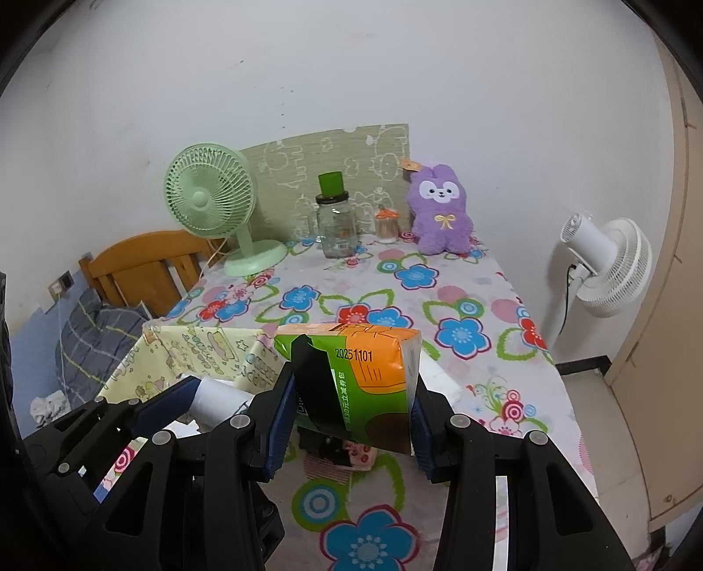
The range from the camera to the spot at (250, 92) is 19.8 inches.
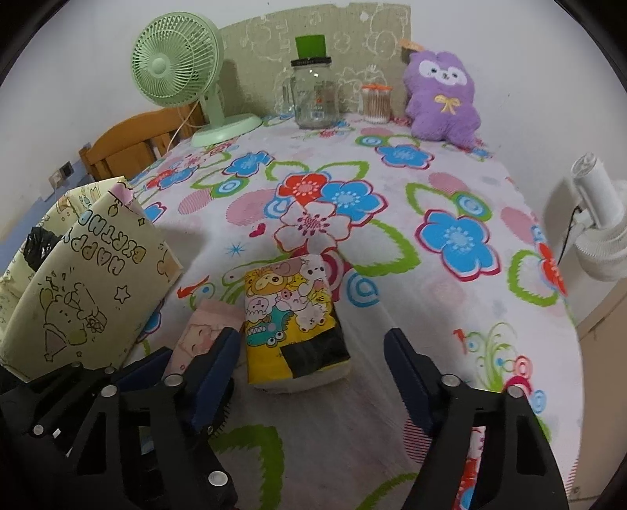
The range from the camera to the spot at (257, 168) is 11.8 inches.
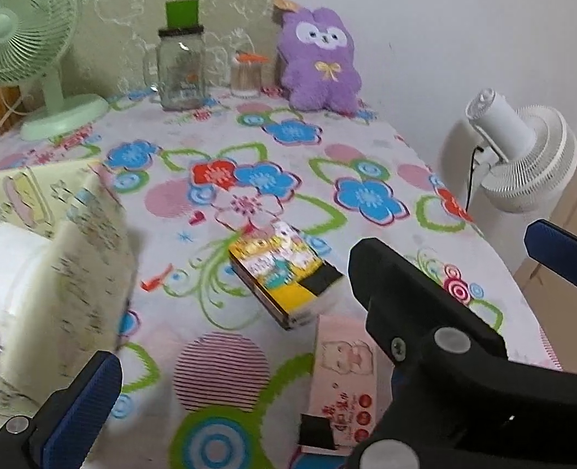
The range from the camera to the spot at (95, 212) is 6.3 inches.
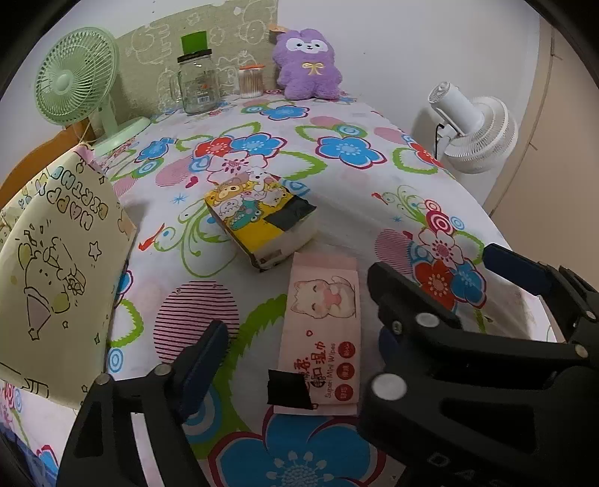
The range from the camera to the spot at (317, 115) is 12.6 inches.
